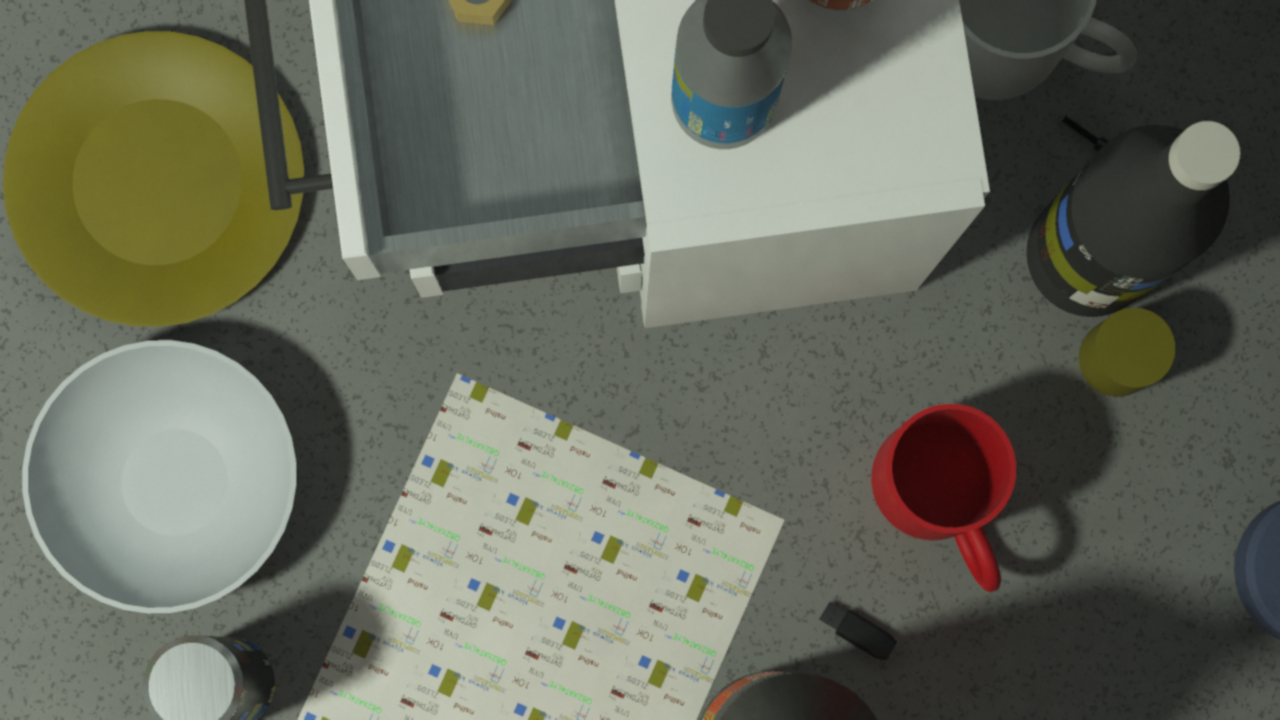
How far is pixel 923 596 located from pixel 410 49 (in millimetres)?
443

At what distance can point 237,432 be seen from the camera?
1.47 metres

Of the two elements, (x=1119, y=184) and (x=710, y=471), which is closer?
(x=1119, y=184)

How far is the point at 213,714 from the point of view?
1331 millimetres

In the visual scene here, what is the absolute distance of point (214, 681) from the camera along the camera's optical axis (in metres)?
1.33

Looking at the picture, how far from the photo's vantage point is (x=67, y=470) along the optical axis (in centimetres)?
145.8

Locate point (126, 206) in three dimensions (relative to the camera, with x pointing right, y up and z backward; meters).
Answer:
(-0.303, 0.090, -1.494)

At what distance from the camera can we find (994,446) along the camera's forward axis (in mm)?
1435

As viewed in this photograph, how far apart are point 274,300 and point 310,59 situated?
146 mm

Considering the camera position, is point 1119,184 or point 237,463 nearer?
point 1119,184

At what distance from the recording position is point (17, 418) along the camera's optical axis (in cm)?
148.3

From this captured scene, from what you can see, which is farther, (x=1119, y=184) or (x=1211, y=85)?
(x=1211, y=85)

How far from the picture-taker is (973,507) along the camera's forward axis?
147.8 centimetres

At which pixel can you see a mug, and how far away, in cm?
[1030,36], 151.1 cm

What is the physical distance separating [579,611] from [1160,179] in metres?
0.44

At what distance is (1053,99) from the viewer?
151.1 centimetres

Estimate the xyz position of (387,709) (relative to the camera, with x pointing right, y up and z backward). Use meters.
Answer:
(-0.146, -0.202, -1.465)

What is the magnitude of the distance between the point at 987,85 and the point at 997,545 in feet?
0.88
